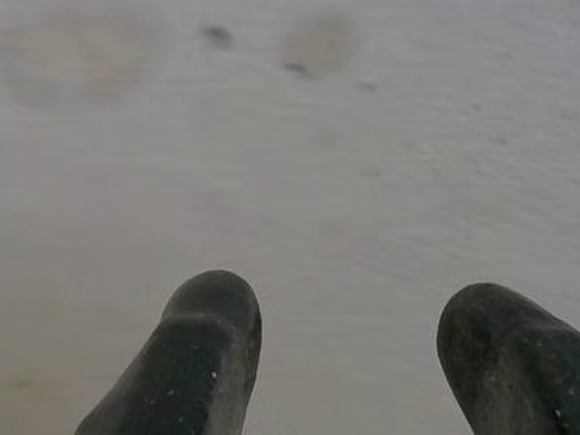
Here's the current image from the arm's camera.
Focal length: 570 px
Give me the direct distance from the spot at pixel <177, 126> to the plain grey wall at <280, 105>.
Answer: around 0.045 metres
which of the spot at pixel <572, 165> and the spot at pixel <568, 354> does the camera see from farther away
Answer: the spot at pixel <572, 165>
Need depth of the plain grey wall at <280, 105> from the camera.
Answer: around 0.223 metres
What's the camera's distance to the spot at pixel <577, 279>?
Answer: around 0.220 metres
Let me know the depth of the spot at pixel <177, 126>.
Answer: around 0.237 metres
